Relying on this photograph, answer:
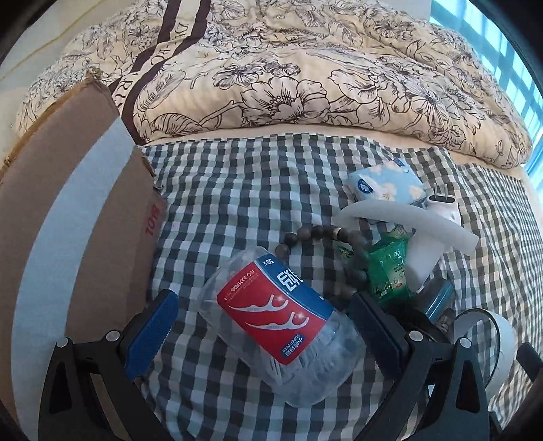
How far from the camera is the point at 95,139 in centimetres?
8.6

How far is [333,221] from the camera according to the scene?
0.17m

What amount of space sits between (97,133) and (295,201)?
168mm

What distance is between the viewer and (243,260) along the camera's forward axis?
11.0 cm

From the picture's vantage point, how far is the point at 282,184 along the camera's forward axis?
198 millimetres

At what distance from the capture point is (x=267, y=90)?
0.706 feet

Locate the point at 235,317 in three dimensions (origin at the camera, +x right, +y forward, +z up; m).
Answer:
(-0.014, 0.095, -0.041)

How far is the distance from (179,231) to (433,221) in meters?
0.22

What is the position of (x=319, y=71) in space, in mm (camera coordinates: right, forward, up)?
(73, 205, 211)

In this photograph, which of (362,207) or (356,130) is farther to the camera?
(356,130)

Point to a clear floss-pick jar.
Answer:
(282, 319)

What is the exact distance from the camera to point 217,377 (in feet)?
0.39

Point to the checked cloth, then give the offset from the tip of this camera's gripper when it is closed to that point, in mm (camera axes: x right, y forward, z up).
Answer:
(238, 190), offset (-24, 69, 76)

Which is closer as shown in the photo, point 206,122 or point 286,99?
point 286,99

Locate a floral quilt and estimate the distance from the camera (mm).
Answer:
(305,68), 209 mm

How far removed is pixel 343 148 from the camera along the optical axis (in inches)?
8.41

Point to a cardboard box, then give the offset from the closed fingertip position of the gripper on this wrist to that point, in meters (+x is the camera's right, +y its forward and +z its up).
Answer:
(85, 204), offset (-0.097, -0.048, 0.050)

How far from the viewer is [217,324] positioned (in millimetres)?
103

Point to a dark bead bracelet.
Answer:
(326, 234)

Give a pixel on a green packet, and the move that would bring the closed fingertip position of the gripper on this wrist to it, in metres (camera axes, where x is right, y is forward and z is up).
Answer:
(387, 271), offset (0.079, -0.016, 0.010)

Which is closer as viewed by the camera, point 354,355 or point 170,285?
point 354,355

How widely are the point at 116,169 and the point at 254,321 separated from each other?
12.7 centimetres

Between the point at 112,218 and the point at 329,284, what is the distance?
0.530ft
